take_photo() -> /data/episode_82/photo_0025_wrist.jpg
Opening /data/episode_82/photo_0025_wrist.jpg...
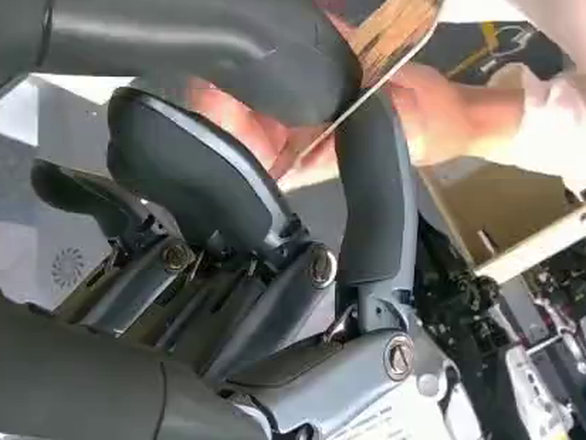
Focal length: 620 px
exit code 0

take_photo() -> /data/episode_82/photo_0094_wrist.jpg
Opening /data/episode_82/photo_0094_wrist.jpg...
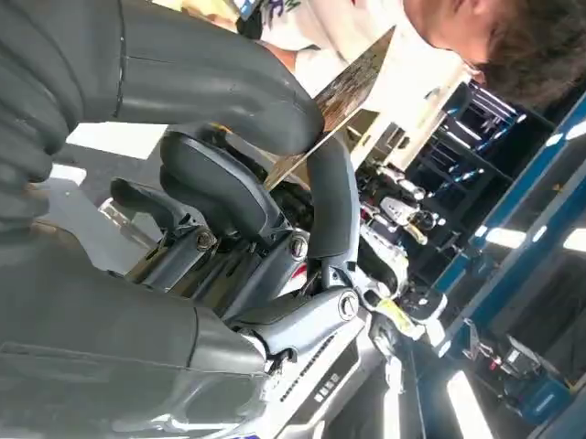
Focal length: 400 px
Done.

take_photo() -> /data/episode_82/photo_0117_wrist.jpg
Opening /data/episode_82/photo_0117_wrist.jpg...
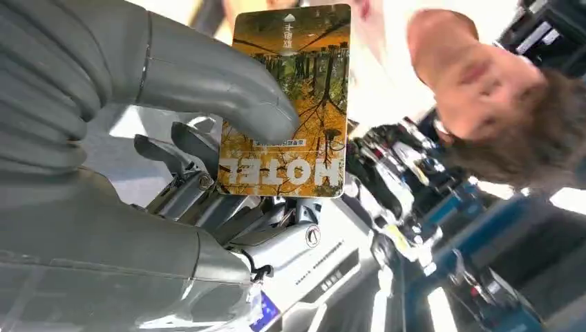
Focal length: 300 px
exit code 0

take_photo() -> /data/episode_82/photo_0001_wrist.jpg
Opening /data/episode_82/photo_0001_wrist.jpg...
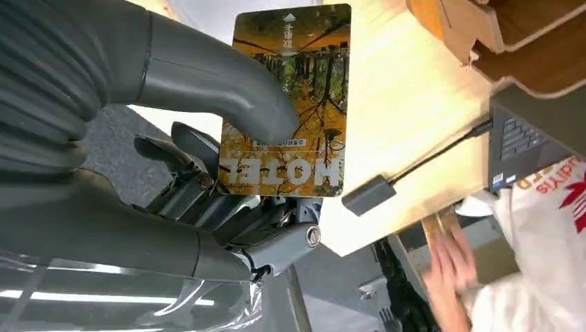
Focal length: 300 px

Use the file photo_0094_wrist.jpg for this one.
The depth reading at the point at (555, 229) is 12.0 ft.
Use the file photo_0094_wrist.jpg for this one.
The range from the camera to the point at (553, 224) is 12.0 ft.
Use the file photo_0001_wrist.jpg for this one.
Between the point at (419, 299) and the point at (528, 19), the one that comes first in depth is the point at (528, 19).
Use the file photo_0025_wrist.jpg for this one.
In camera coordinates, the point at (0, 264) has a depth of 7.5 ft.
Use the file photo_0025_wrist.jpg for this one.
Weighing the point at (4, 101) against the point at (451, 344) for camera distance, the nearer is the point at (4, 101).
